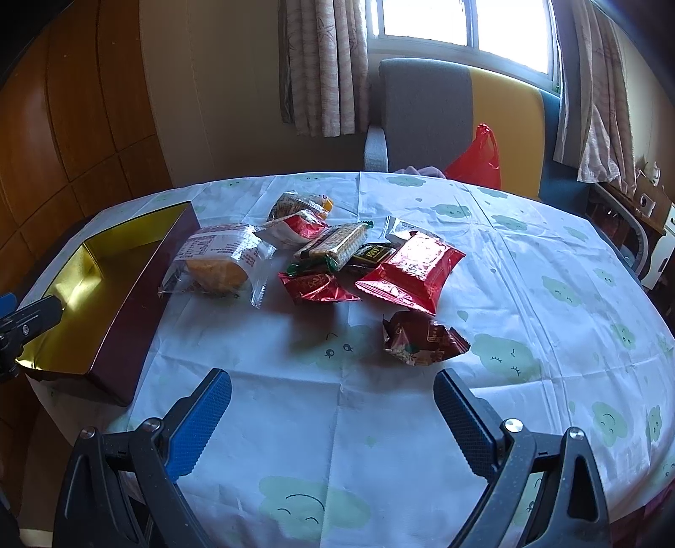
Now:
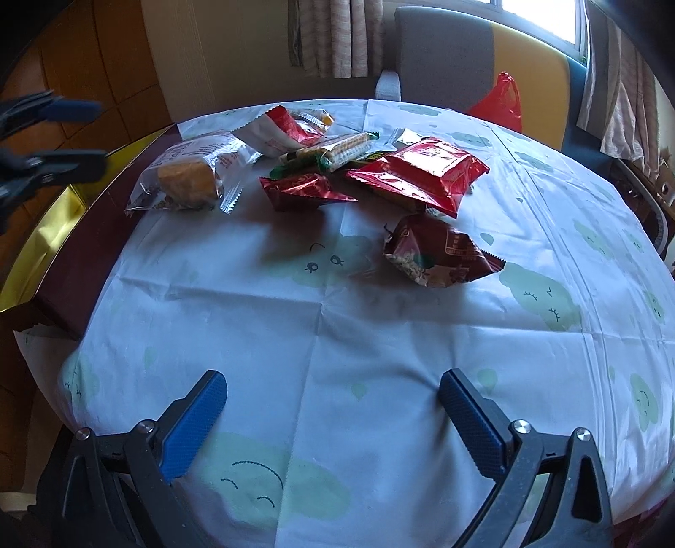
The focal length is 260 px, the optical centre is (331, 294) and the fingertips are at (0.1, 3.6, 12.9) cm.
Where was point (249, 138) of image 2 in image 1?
[268, 238]
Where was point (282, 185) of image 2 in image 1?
[300, 285]
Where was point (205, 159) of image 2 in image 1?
[234, 258]
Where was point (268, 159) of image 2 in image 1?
[282, 251]
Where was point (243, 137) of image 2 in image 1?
[263, 237]
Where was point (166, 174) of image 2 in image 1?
[197, 265]
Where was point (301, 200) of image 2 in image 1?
[317, 299]
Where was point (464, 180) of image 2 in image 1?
[444, 273]
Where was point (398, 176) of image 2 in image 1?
[392, 282]
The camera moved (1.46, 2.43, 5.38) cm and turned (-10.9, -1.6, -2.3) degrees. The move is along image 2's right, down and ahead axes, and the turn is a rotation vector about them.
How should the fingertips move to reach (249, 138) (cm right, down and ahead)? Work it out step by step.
Match in image 1: (268, 238)
Lens distortion: too large to triangulate
Depth ≈ 16.8 cm
Right of the camera ≈ -6.4 cm
Down from the camera ≈ -12.2 cm
From the fingertips = (right, down, depth) − fingertips = (-6.4, -12.2, 16.8) − (0.1, 3.6, 12.9) = (-6.5, -15.8, 3.9) cm
Between the fingers? no
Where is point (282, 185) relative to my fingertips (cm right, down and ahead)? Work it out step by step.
Match in image 1: (300, 285)
Lens distortion: too large to triangulate
Depth ≈ 16.2 cm
Right of the camera ≈ -3.3 cm
Down from the camera ≈ -7.4 cm
From the fingertips = (right, down, depth) − fingertips = (-3.3, -7.4, 16.2) − (0.1, 3.6, 12.9) = (-3.4, -11.0, 3.3) cm
Between the fingers? no
